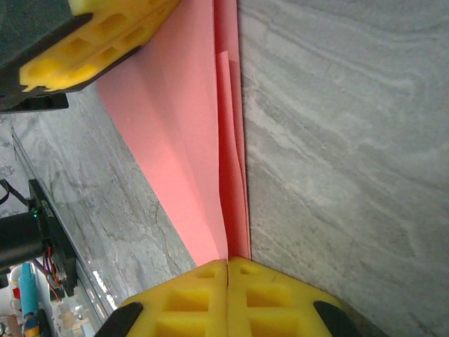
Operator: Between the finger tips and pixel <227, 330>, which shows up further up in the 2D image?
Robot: the finger tips
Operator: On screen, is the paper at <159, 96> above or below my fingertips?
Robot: above
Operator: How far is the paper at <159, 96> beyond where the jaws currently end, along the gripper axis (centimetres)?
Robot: 4 centimetres
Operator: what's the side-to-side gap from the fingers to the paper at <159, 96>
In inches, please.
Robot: 1 inch left
